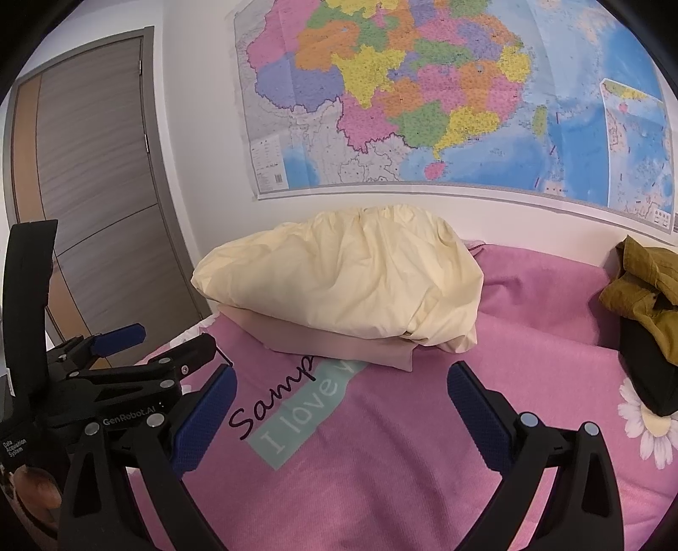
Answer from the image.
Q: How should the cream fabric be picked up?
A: Pinch a loose fold gently and lift it slowly so it doesn't snag or drag the things under it.
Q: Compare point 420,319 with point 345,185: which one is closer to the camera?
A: point 420,319
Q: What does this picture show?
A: A gripper's jaws reach over a bed with a pink cover, where a bundle of cream fabric lies in front of a wall with a colourful map, near a closed door.
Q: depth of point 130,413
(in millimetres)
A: 86
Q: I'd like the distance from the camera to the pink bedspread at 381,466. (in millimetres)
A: 183
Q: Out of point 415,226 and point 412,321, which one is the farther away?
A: point 415,226
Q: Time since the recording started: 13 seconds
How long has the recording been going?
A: It has been going for 13 seconds.
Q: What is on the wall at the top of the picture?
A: A large coloured map
